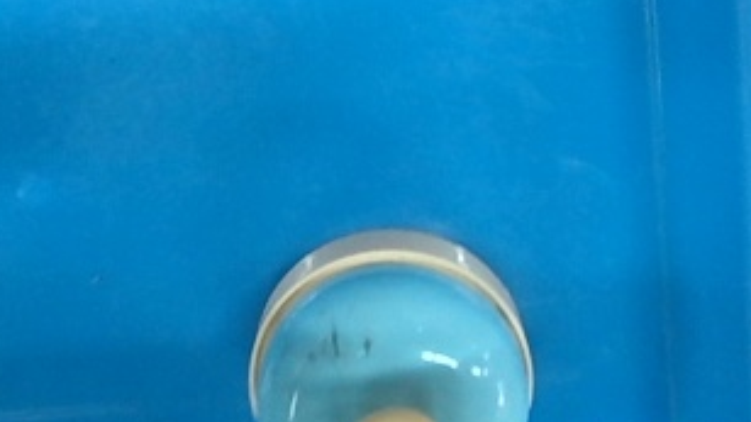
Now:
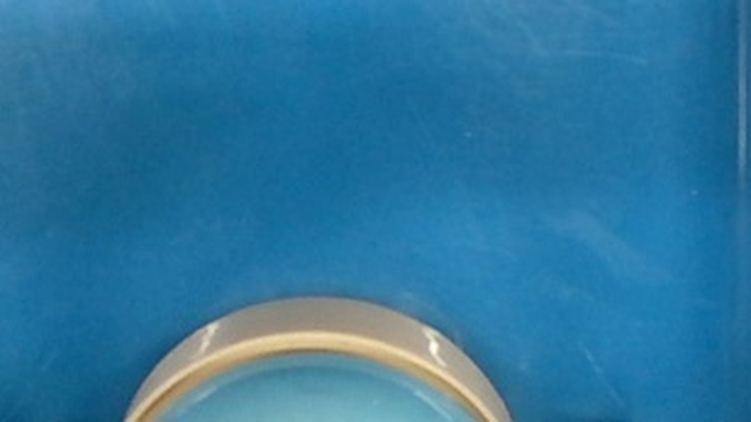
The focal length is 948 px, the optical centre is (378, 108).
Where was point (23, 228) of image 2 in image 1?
[186, 194]
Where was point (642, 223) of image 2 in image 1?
[594, 165]
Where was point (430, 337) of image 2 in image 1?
[458, 252]
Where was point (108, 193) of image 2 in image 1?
[241, 168]
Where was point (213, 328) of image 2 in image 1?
[315, 251]
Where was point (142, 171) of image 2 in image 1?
[262, 152]
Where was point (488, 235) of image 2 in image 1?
[492, 179]
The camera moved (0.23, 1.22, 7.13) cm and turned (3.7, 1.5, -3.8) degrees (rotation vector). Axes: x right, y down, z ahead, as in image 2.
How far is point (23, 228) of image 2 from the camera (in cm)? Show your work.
Same point in image 1: (186, 194)
Lens distortion: small
With the camera's turn undone = (186, 194) rotated by (-3.7, -1.5, 3.8) degrees = (151, 243)
Parallax in x = 151 − 23 = 128 px
Pixels from centre = 151 − 378 = -227 px
Depth = (focal length × move right − pixels from centre × move ahead) / parallax = (948 × 0.23 − (-227) × 7.13) / 128 = (218.04 − (-1618.51)) / 128 = 1836.55 / 128 = 14.3 cm
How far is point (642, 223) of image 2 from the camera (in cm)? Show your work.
Same point in image 1: (594, 165)
Lens distortion: small
With the camera's turn undone = (594, 165) rotated by (-3.7, -1.5, 3.8) degrees = (563, 240)
Parallax in x = 563 − 642 = -79 px
Pixels from centre = 563 − 378 = 185 px
Depth = (focal length × move right − pixels from centre × move ahead) / parallax = (948 × 0.23 − 185 × 7.13) / (-79) = (218.04 − 1319.05) / (-79) = -1101.01 / (-79) = 13.9 cm
